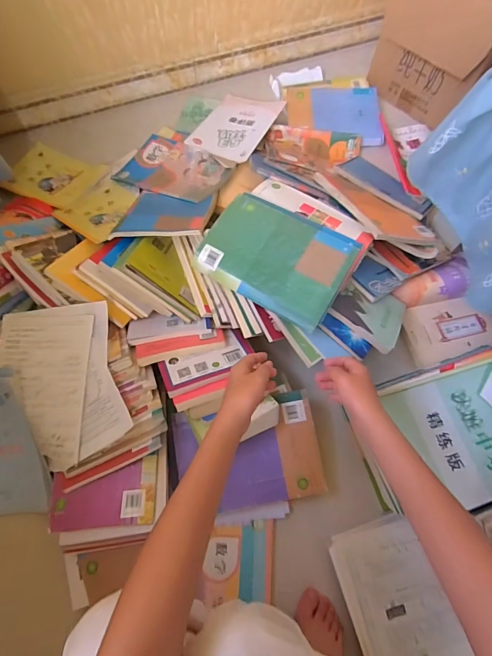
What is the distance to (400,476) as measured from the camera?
1.284 ft

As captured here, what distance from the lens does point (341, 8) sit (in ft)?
3.683

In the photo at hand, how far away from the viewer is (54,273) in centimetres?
67.5

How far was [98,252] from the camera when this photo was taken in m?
0.706

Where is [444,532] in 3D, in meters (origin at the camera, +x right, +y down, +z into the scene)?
(0.183, 0.188, 0.340)

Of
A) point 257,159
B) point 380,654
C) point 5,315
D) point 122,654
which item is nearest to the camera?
point 122,654

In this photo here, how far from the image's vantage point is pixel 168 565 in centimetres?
29.9

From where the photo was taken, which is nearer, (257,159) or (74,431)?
(74,431)

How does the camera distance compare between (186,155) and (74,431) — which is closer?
(74,431)

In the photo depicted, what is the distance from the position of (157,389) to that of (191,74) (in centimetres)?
96.0

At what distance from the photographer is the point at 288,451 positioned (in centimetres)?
67.1

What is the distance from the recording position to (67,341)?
25.79 inches

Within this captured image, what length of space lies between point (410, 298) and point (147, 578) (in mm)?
736

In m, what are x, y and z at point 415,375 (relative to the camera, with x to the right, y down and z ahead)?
(0.302, 0.084, 0.655)

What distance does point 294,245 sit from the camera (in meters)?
0.679

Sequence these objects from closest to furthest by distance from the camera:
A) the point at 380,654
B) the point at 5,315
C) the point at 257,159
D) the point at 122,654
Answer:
the point at 122,654
the point at 380,654
the point at 5,315
the point at 257,159

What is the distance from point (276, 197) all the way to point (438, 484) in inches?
23.21

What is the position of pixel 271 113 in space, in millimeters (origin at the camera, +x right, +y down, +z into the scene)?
(72, -596, 1028)

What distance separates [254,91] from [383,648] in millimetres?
1350

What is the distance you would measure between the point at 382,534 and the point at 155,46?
126.9 cm

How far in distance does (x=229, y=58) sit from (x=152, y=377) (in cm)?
99.0

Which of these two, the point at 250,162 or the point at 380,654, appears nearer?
the point at 380,654

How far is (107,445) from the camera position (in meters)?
0.620
